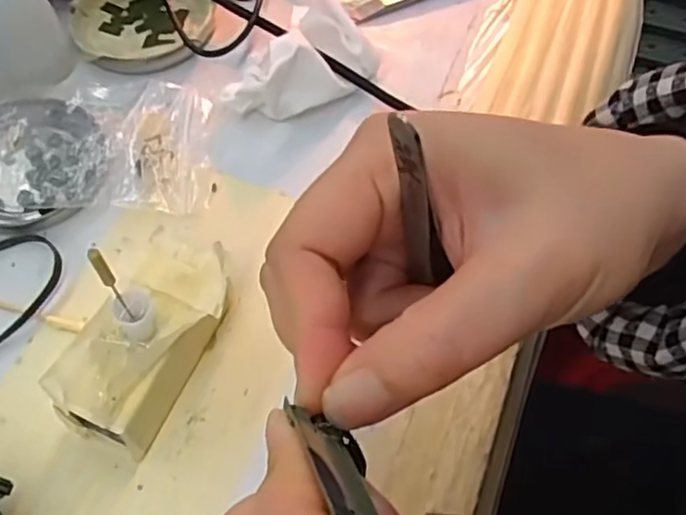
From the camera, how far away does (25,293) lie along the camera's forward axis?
0.294 meters

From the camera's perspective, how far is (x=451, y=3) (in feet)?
1.334

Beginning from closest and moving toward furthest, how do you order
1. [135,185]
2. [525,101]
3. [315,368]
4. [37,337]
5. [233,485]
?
[315,368] → [233,485] → [37,337] → [135,185] → [525,101]

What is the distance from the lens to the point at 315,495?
0.443 ft

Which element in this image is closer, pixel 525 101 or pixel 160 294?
pixel 160 294

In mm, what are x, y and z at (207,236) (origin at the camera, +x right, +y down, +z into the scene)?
(-63, -10, 314)

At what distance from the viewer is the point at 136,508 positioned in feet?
0.816

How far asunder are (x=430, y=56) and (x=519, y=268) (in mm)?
248

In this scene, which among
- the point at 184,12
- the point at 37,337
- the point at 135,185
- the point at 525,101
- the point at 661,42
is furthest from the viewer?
the point at 661,42

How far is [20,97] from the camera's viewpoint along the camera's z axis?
0.346 metres

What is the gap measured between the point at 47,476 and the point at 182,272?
0.095 meters

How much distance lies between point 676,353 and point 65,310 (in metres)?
0.236

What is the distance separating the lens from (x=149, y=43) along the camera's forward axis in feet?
1.258

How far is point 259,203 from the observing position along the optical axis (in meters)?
0.327

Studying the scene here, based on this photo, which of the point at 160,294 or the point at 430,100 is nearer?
the point at 160,294

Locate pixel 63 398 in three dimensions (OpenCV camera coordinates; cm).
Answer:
(-9.7, 4.9, 22.8)

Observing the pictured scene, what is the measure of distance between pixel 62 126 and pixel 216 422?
0.582 ft

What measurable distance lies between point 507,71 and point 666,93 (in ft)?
0.510

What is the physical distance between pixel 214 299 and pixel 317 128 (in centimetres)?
13.1

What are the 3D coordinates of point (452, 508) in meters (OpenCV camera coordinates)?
(0.041, 0.093, 0.253)

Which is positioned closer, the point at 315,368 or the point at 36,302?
the point at 315,368

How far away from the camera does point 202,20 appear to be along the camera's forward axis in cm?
38.7

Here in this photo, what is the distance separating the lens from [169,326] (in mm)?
254
